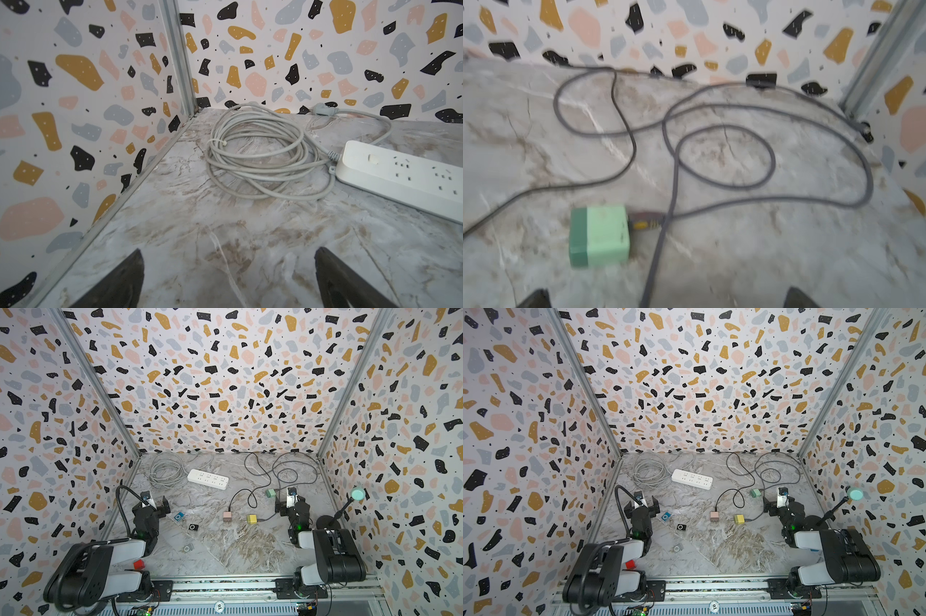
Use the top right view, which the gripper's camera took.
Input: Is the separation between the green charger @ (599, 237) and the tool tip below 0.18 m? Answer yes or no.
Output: yes
